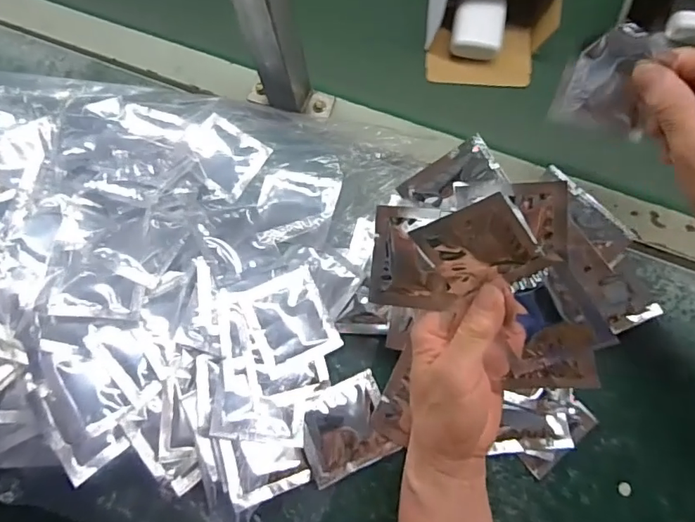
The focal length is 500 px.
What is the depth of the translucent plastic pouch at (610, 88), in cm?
33.9
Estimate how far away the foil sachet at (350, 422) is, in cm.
38.6
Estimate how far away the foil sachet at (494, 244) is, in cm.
31.2
